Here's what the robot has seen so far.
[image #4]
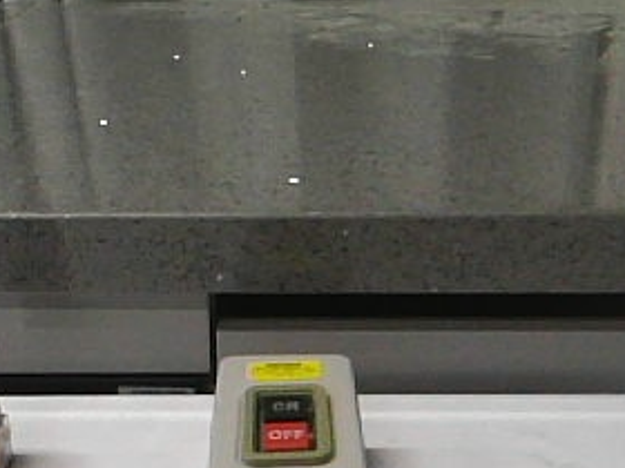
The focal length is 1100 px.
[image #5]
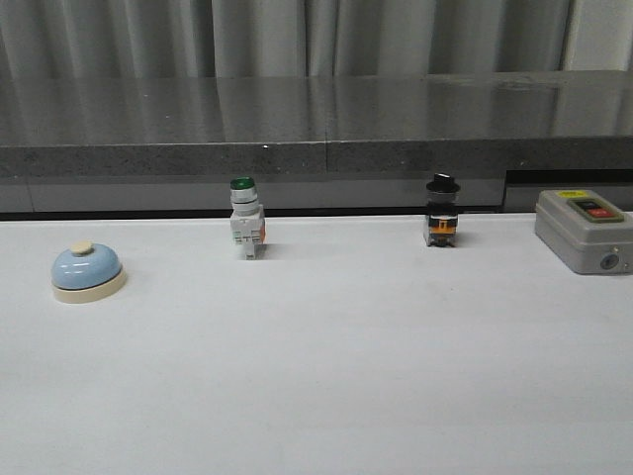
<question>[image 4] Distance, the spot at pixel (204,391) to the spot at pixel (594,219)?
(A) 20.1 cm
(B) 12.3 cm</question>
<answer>A</answer>
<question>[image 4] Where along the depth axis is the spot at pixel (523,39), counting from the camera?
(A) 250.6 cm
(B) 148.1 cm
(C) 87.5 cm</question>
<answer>C</answer>
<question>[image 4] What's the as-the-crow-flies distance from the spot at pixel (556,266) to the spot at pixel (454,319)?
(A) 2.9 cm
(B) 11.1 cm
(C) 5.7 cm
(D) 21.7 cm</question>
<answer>C</answer>
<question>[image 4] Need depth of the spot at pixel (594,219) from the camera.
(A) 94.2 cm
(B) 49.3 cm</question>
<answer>B</answer>
